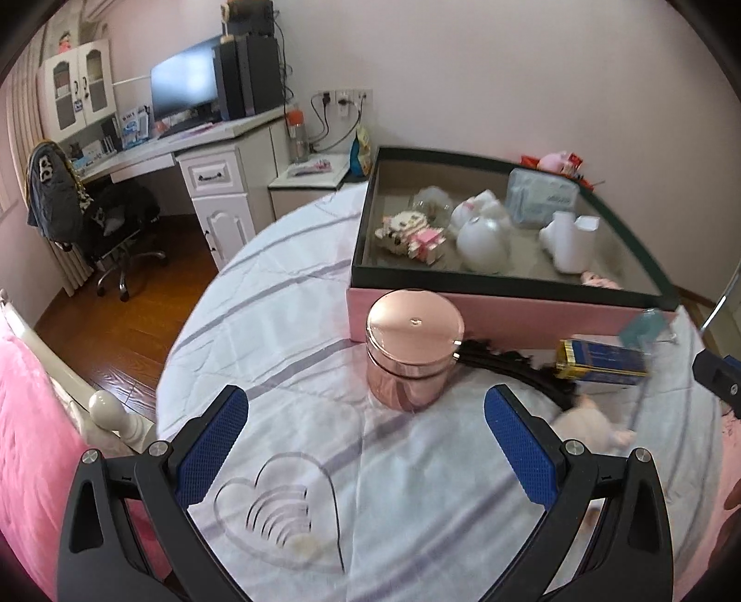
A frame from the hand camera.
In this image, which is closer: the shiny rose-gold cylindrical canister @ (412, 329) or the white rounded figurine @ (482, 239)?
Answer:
shiny rose-gold cylindrical canister
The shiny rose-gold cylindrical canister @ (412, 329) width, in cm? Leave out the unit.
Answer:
4.2
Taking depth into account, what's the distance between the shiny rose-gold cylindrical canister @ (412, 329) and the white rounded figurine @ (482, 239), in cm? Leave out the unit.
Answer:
10.9
